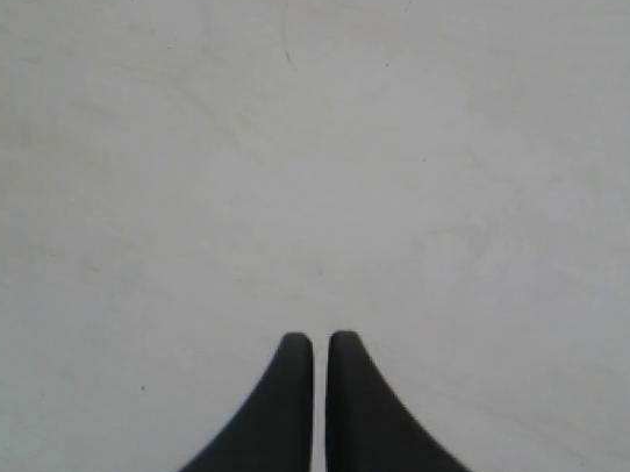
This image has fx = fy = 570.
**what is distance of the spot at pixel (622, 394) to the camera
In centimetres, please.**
25.3

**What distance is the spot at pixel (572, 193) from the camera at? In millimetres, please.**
243

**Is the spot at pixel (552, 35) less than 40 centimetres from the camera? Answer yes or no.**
Yes

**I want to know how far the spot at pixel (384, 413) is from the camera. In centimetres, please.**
8.6

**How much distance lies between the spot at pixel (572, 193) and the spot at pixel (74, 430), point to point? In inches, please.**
10.0

